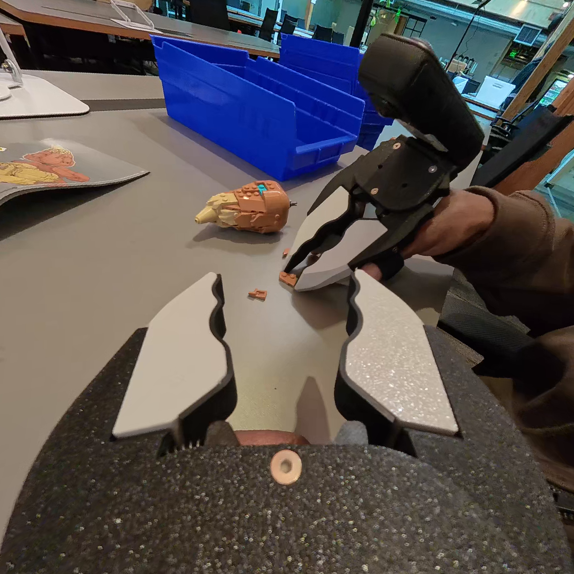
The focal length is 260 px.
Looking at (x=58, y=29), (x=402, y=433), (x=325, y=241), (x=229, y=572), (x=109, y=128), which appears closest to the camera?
(x=229, y=572)

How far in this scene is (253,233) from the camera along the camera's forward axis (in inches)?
11.38

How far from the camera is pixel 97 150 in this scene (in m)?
0.33

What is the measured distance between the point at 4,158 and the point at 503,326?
0.63 m

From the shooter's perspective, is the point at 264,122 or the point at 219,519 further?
the point at 264,122

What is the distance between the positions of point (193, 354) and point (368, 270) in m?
0.17

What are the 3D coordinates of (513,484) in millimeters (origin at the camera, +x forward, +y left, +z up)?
(50, -45, -39)

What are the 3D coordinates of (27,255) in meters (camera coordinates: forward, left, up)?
(0.201, 0.200, 0.024)

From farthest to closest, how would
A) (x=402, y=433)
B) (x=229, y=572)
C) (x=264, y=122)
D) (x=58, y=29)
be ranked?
(x=58, y=29) > (x=264, y=122) > (x=402, y=433) > (x=229, y=572)

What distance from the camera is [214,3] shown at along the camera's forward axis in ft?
7.87

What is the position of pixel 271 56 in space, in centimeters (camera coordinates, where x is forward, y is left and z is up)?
(226.6, 12.4, 199.1)

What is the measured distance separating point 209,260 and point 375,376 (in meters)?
0.20

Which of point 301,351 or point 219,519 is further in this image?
point 301,351

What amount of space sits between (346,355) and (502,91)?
6758 mm

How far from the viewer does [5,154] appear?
256 mm

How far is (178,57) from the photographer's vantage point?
38.0 centimetres

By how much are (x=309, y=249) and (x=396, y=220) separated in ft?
0.26

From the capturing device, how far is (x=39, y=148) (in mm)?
298

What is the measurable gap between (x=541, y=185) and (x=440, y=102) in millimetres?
5811

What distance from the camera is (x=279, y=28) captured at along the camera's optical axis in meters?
4.64

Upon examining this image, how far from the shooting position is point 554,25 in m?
4.14

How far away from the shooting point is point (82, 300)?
0.19 meters

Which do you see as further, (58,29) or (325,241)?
(58,29)
